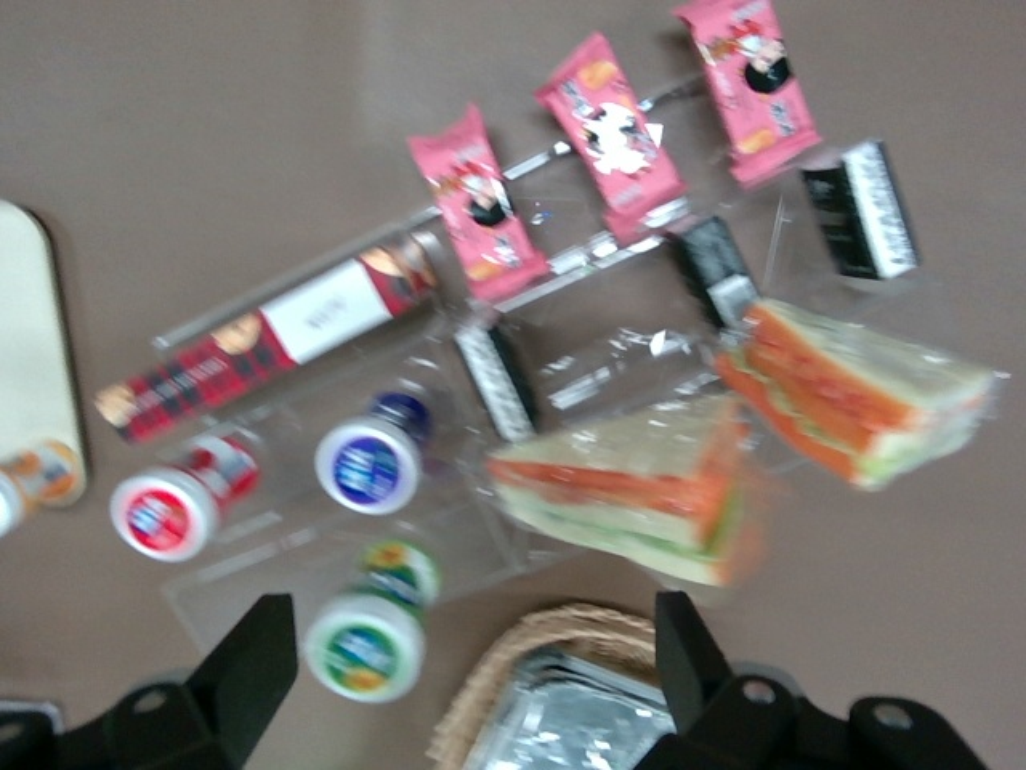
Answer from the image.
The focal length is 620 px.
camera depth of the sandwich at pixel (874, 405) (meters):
0.26
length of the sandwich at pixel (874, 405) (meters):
0.14
